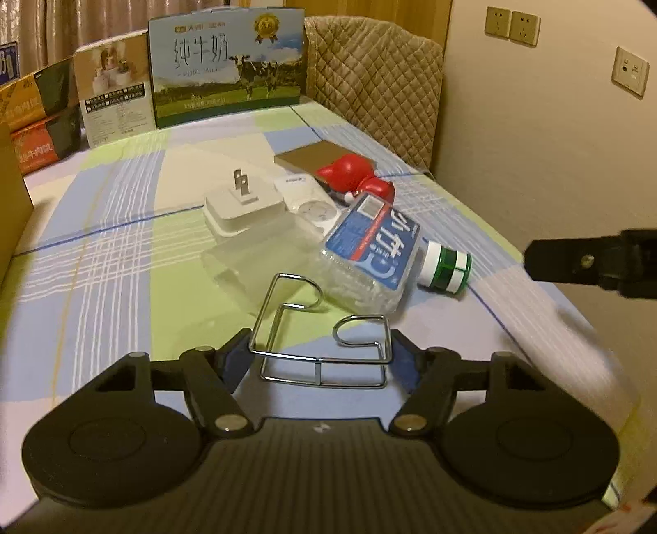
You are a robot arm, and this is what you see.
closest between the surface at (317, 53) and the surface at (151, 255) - The surface at (151, 255).
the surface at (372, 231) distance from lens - 19.2 cm.
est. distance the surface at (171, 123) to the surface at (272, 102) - 18.8 cm.
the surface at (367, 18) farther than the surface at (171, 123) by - 12.1 cm.
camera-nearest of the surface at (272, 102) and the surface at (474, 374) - The surface at (474, 374).
